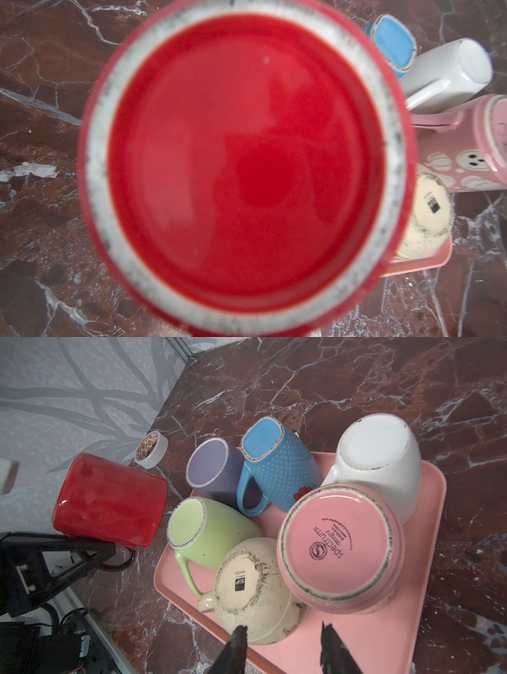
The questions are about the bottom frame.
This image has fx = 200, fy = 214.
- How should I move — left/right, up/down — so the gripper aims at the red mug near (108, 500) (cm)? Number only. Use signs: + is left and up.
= (+17.8, +0.8)
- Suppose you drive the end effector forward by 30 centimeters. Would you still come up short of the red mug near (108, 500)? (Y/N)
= N
